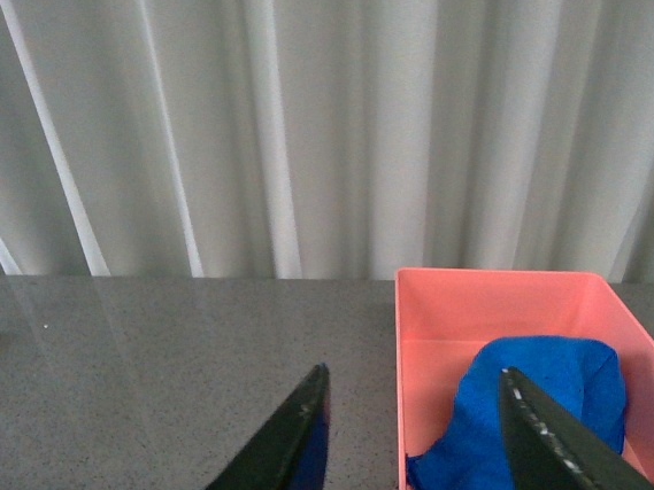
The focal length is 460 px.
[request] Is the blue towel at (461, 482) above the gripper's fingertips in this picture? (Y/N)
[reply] N
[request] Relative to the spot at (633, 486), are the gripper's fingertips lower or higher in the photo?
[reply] higher
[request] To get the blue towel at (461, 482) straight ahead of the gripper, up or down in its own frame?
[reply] down
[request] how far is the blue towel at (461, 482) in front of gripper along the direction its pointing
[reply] 0.167 meters
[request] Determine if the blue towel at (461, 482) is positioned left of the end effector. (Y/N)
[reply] N
